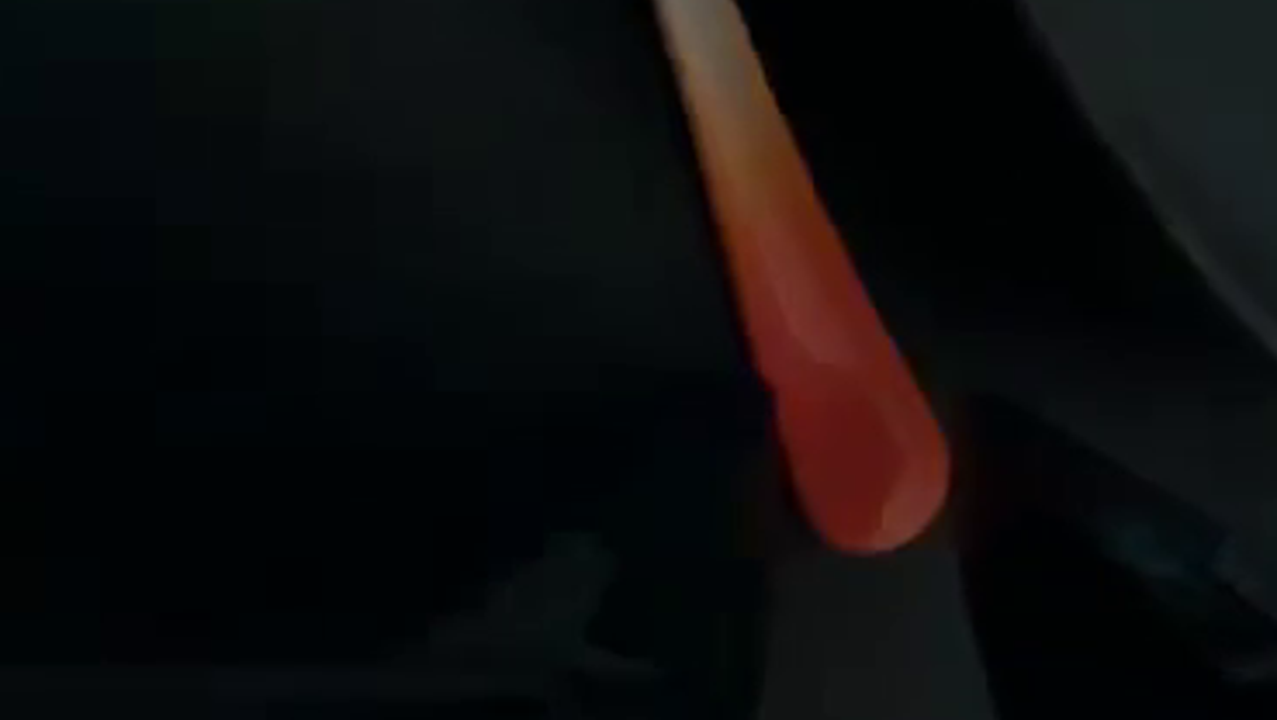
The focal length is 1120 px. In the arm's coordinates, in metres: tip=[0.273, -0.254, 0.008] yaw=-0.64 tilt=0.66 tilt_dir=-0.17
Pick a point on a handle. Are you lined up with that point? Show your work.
Handle: pixel (835, 420)
Where the gripper would land if lowered straight down: (876, 446)
Gap right in the image ≈ -0.004 m
Gap up in the image ≈ 0.003 m
Image right, in the arm's axes = (cos(yaw), sin(yaw)) = (cos(-0.64), sin(-0.64)) = (0.802, -0.597)
Image up, in the arm's axes = (-sin(yaw), cos(yaw)) = (0.597, 0.802)
Move = gap right * image right + gap up * image up = -0.004 * (0.802, -0.597) + 0.003 * (0.597, 0.802) = (-0.001, 0.005) m
New position = tip + move = (0.273, -0.254) + (-0.001, 0.005) = (0.272, -0.249) m
Distance to move = sqrt((-0.001)^2 + 0.005^2) = 0.005 m
Lined up (within 0.02 m)? 0.005 < 0.02, so yes
